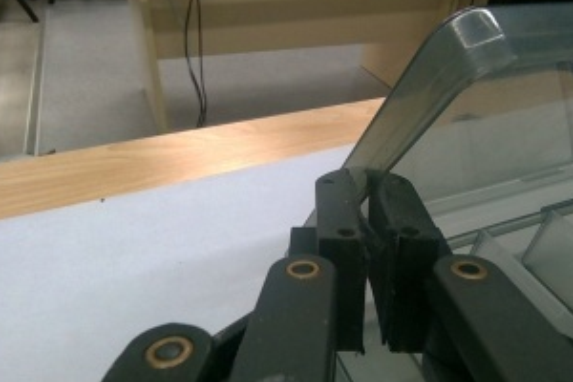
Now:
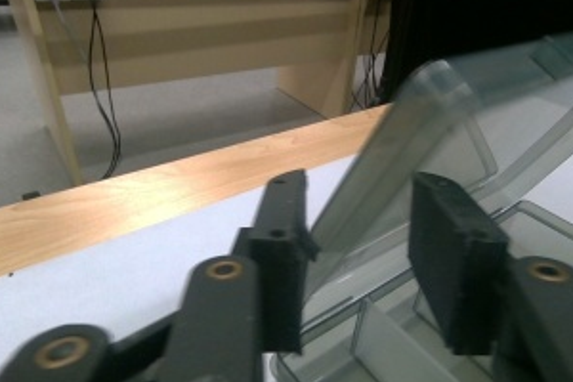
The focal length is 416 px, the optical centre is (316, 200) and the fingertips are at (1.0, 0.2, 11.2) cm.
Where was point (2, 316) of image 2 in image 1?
[93, 232]
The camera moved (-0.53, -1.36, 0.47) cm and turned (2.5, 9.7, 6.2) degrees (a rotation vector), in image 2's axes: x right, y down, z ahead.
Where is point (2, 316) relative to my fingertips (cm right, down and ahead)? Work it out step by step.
In image 1: (93, 232)
Lens distortion: small
With the camera's turn undone = (93, 232) rotated by (-2.5, -9.7, -6.2) degrees = (-3, 286)
Disparity in y = 286 - 316 = -30 px
Pixels from centre = 286 - 200 = 86 px
Depth = (focal length * move down - pixels from centre * move ahead) / disparity = (416 * (-1.36) - 86 * 0.47) / (-30) = (-565.76 - 40.42) / (-30) = -606.18 / (-30) = 20.2 cm
Right of the camera ~ -15.4 cm
Down from the camera ~ 5.7 cm
From the fingertips = (right, down, depth) - fingertips = (-15.4, 5.7, 20.2) - (1.0, 0.2, 11.2) = (-16.4, 5.5, 9.0) cm
Between the fingers? no
